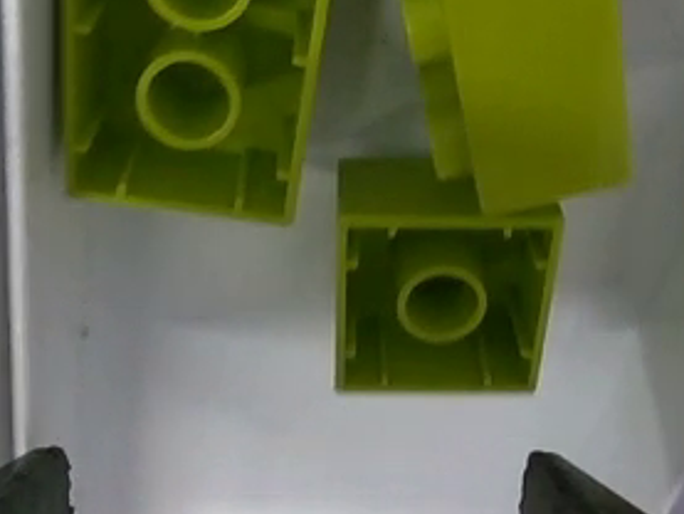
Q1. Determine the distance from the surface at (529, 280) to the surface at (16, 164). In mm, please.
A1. Looks like 73 mm.

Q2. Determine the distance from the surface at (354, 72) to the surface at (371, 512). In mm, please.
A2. Looks like 96 mm.

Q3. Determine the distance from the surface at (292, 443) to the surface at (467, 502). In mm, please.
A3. Looks like 39 mm.

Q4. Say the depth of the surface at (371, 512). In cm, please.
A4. Looks like 19.9 cm.

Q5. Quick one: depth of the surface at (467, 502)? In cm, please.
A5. Maybe 19.7 cm.

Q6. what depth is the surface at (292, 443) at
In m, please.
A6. About 0.188 m from the camera.

